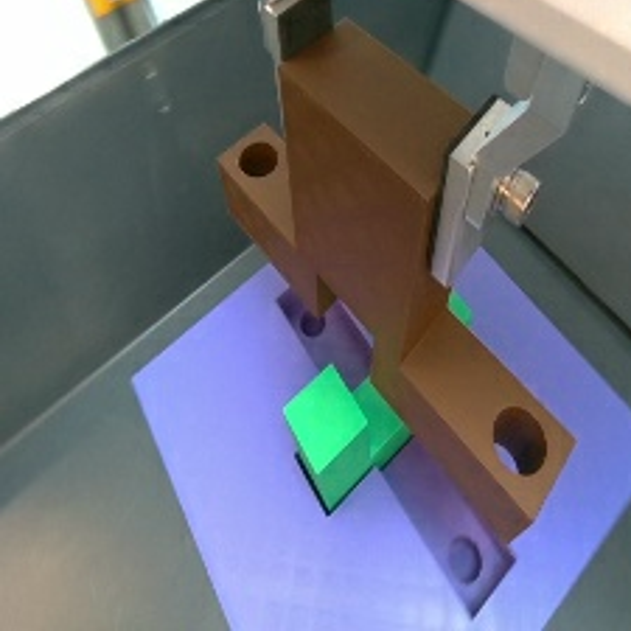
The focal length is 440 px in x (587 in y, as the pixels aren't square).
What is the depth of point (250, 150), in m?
0.222
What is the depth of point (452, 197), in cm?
11.0
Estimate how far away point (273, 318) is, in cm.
29.5
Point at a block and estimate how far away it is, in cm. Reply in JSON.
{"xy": [329, 430], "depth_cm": 20.5}
